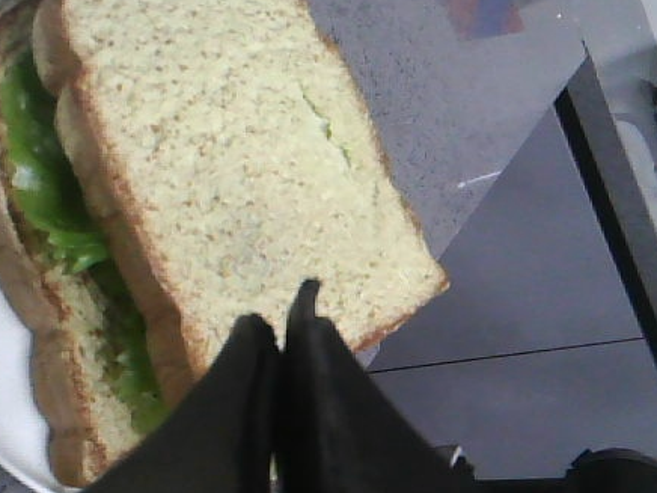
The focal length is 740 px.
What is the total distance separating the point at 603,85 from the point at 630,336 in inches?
13.69

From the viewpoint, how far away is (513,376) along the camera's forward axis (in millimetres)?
1144

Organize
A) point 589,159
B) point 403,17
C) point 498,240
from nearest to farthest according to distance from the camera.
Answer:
point 403,17, point 589,159, point 498,240

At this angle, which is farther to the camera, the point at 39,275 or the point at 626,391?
the point at 626,391

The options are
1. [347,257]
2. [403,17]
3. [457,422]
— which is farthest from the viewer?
[457,422]

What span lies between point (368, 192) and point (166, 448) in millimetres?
177

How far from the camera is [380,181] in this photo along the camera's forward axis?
0.255m

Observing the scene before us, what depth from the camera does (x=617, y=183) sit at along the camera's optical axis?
3.231 ft

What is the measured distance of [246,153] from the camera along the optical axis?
0.701 feet

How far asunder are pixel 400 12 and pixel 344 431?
0.433 meters

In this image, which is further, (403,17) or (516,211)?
(516,211)

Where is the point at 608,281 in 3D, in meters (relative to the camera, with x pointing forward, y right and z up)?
(1.033, 0.378, -0.046)

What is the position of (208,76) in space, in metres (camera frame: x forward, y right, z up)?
(0.210, -0.035, 0.049)

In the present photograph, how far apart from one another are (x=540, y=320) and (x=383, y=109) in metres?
0.738

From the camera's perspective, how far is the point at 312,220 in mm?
227

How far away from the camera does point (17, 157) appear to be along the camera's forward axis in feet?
0.637

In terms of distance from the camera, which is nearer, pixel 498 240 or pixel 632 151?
pixel 632 151

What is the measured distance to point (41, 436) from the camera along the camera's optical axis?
203 mm

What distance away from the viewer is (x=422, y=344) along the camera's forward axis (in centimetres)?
118.4

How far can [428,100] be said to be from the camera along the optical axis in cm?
48.8

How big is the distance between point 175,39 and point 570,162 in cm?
86.8

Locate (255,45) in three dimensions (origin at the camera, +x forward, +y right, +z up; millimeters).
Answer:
(226, -23, 62)
